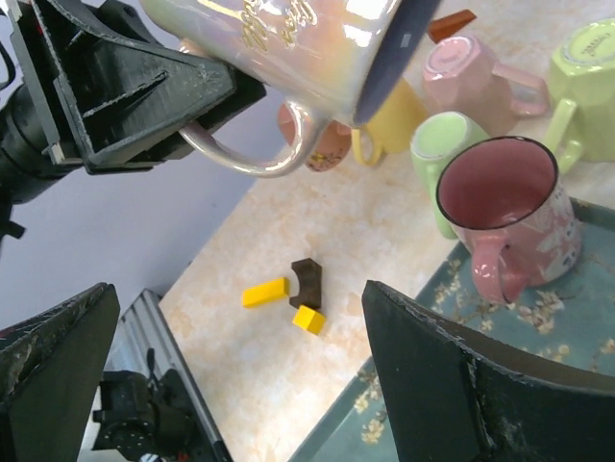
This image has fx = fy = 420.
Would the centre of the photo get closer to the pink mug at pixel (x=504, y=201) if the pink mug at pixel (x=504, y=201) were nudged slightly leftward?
yes
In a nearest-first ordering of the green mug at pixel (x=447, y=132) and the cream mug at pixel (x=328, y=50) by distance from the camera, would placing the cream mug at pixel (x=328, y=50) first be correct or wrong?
correct
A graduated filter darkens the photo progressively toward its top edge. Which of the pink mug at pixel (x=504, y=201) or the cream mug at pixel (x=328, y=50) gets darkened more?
the cream mug
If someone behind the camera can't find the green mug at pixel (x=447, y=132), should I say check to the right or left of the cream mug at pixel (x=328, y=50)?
right
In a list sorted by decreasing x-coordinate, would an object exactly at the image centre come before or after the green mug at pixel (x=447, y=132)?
after
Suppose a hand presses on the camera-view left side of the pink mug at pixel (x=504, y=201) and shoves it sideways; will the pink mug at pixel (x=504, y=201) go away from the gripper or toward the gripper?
away from the gripper
